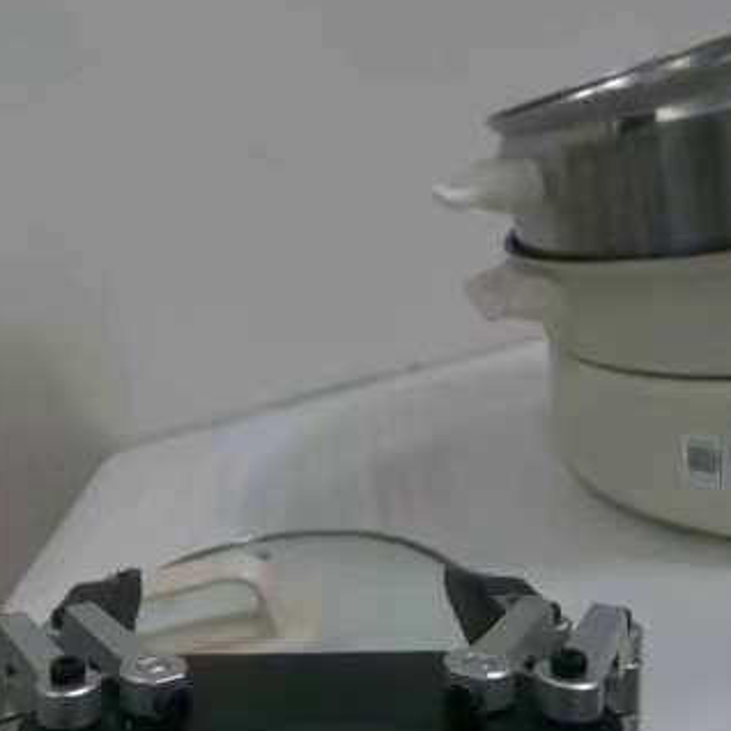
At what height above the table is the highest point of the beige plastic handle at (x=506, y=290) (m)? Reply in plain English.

Its top is 0.139 m up.

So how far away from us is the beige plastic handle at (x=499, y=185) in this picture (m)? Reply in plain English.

Roughly 0.377 m from the viewpoint.

